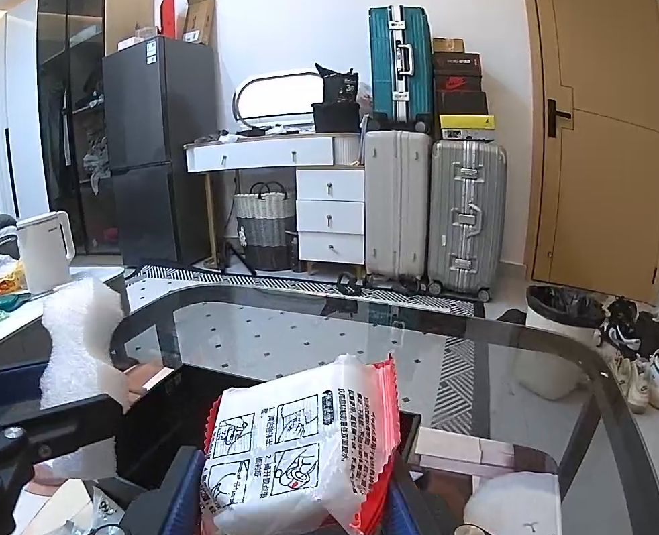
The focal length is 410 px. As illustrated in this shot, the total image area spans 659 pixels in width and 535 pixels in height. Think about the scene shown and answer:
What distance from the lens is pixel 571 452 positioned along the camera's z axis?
29.5 centimetres

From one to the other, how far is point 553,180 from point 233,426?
2.40m

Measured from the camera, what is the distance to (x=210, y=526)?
0.09 m

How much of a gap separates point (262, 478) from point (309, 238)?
2.02m

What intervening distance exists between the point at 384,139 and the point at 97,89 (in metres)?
1.90

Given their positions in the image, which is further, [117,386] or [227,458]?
[117,386]

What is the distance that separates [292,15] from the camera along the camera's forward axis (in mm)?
2162

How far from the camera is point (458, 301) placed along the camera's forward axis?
1862 millimetres

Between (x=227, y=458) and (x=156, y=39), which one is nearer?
(x=227, y=458)

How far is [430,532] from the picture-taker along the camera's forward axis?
6.9 cm

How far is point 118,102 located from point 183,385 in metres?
2.49

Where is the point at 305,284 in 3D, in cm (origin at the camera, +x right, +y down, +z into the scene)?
(-11.8, 8.6, 206.2)

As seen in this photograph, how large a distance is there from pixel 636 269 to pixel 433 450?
8.031 feet

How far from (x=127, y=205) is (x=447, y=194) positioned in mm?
1864

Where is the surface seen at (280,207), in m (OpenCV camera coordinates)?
(-0.248, -0.319, 2.144)

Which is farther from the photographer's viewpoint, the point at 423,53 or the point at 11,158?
the point at 11,158

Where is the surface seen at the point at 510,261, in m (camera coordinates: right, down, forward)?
(1.058, -0.074, 2.267)

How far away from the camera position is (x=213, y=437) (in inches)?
4.34

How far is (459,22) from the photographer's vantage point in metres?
1.94

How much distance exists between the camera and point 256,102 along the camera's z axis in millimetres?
2331

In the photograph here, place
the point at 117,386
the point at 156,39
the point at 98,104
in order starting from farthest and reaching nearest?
the point at 98,104 > the point at 156,39 > the point at 117,386

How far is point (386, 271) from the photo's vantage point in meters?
2.02

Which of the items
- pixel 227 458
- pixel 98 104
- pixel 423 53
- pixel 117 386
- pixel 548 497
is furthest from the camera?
pixel 98 104
